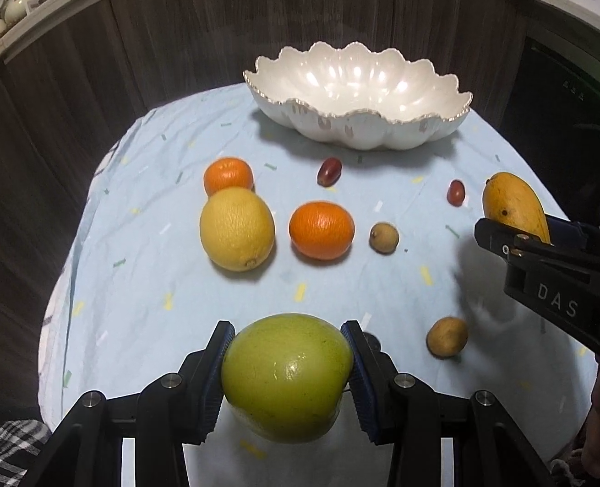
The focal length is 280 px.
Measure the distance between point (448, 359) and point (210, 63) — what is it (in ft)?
2.125

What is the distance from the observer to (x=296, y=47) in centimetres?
50.7

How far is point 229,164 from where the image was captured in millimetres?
235

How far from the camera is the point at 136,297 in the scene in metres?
0.191

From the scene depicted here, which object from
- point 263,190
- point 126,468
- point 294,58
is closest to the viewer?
point 126,468

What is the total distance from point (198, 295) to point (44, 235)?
2.402ft

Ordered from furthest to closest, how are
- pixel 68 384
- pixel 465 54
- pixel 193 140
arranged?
1. pixel 465 54
2. pixel 193 140
3. pixel 68 384

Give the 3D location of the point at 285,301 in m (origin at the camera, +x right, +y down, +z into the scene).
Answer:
(-0.010, 0.040, 0.190)

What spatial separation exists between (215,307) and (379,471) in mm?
153

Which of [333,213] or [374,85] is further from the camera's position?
[374,85]

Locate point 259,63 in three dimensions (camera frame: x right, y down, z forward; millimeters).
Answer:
(-52, -248, 328)

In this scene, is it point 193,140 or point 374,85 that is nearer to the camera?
point 193,140

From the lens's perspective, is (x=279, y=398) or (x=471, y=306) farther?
(x=471, y=306)

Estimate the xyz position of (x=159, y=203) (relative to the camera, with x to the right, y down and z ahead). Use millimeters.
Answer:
(-139, -41, 253)

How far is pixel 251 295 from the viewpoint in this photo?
7.63 inches

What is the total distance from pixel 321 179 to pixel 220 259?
0.126 m

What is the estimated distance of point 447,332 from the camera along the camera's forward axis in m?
0.151

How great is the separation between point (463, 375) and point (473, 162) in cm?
24.6

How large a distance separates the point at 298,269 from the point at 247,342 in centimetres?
12.3

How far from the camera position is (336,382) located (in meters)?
0.079

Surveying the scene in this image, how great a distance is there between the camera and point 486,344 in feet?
0.523

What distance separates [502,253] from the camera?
129mm

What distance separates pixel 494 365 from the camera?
5.86 inches
